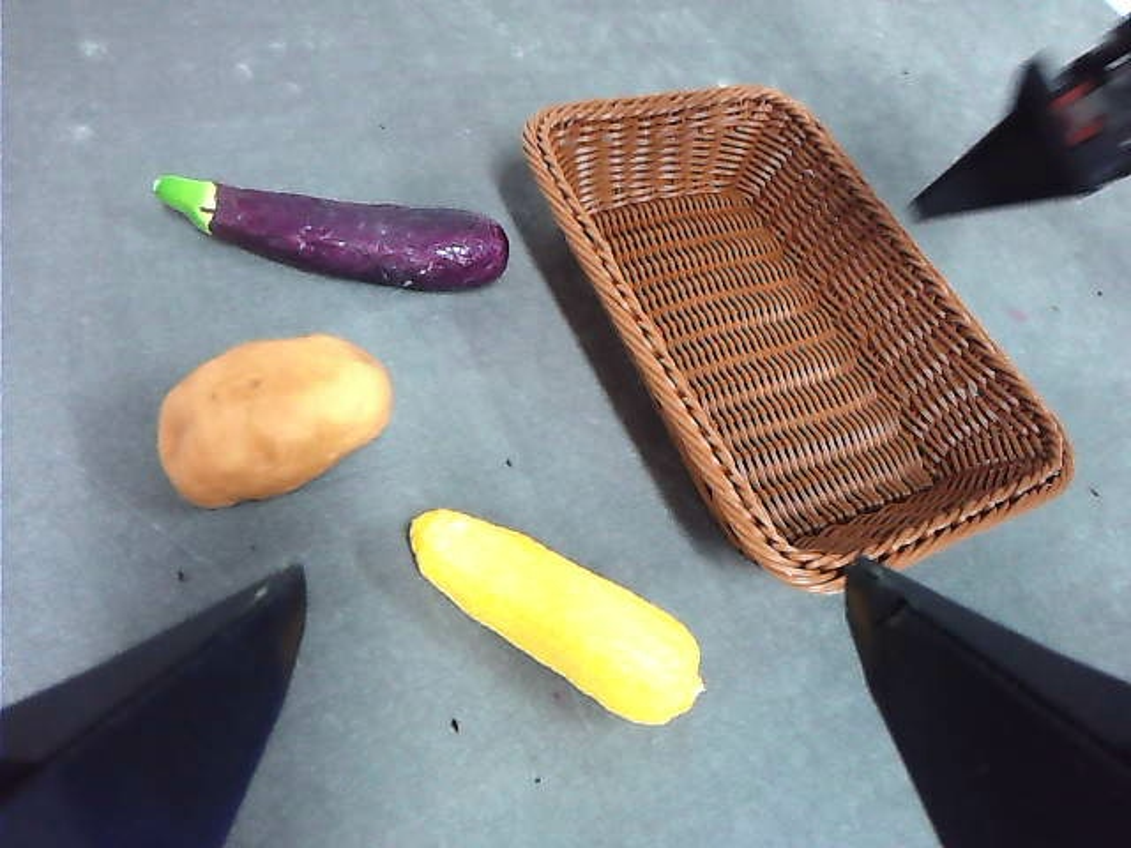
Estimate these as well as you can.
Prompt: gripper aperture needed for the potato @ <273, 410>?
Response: 60 millimeters

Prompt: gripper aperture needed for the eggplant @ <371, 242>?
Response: 37 millimeters

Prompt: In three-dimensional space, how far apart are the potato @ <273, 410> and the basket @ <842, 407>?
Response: 298 millimeters

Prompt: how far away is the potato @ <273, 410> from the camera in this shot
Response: 313 millimeters

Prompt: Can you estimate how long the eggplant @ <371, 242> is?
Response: 157 millimeters

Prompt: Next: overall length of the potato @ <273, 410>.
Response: 92 millimeters

